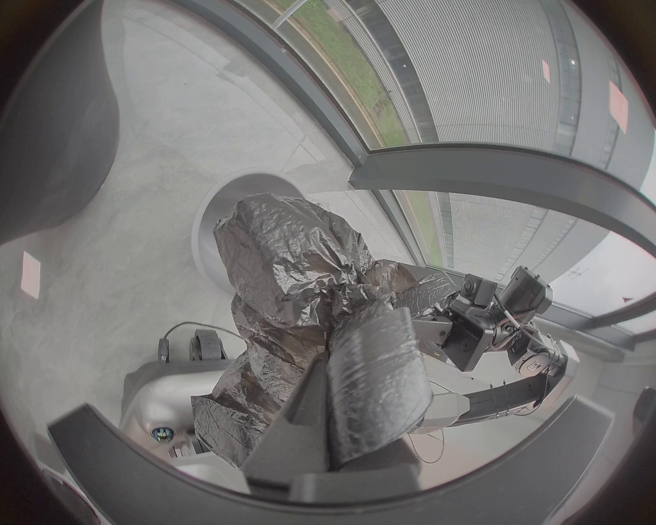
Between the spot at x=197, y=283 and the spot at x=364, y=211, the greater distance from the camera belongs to the spot at x=364, y=211.
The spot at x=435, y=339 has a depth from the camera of 7 inches.
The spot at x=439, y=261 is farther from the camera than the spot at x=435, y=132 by 39 inches.
